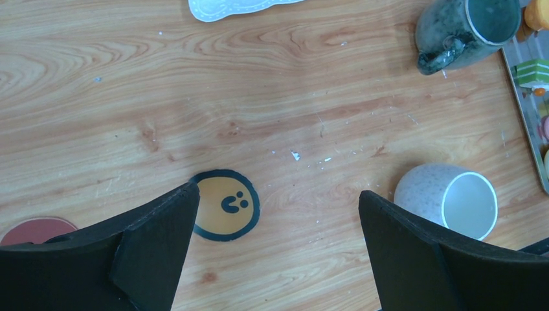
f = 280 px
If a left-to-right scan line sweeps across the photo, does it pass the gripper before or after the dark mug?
before

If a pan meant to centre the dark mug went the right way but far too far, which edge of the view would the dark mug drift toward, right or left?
left

